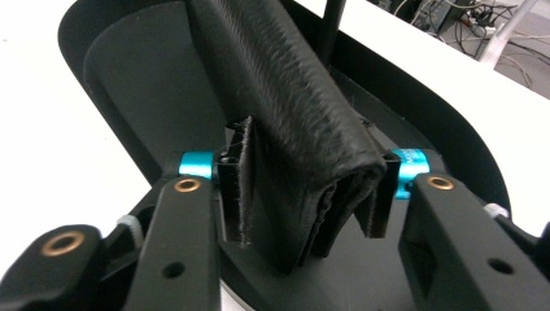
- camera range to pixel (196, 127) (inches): 7
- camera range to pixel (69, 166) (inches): 6
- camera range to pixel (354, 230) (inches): 6
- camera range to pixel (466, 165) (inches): 6
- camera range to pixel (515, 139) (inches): 8
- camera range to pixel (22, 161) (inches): 6
